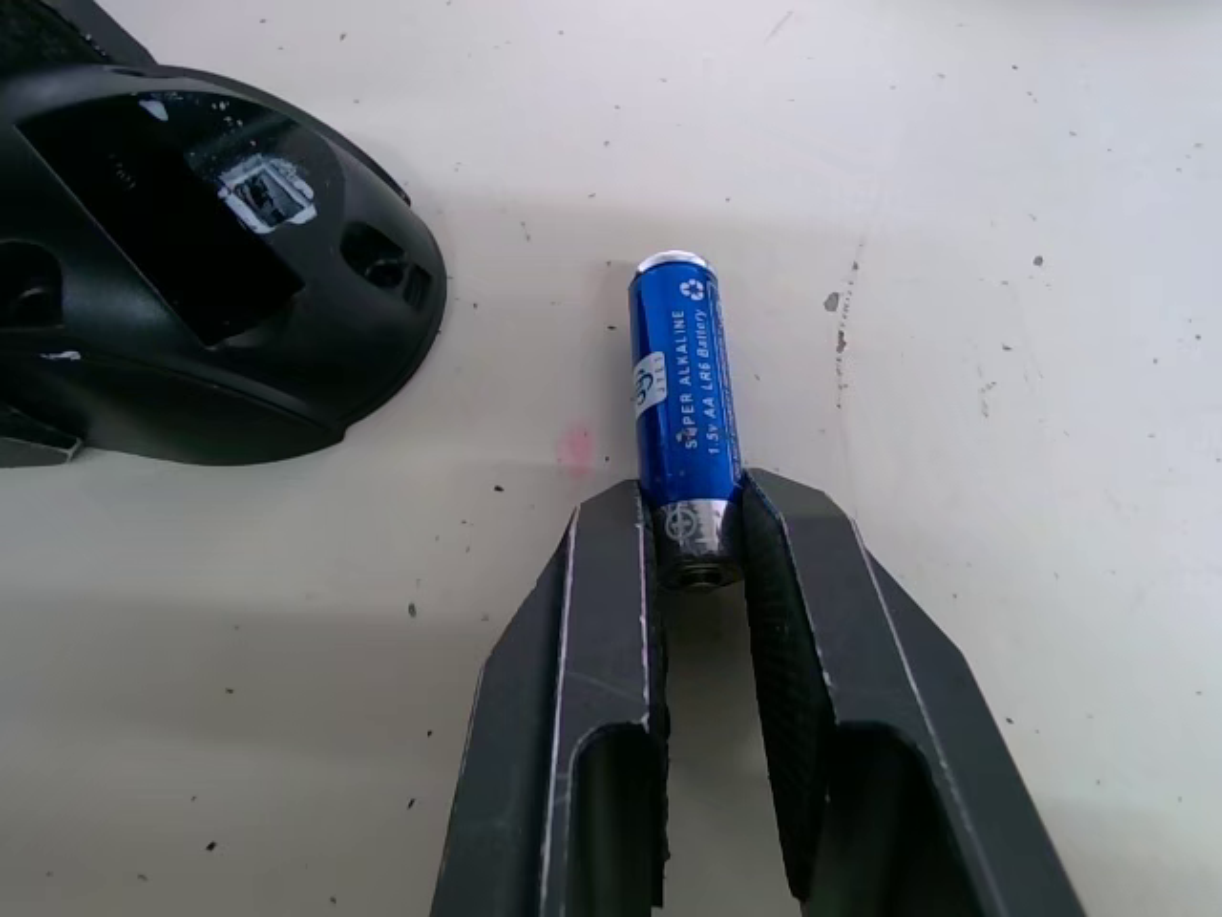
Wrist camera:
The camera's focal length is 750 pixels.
**Looking at the picture, what's the actual width of the battery?**
Somewhere near 1.3 cm.

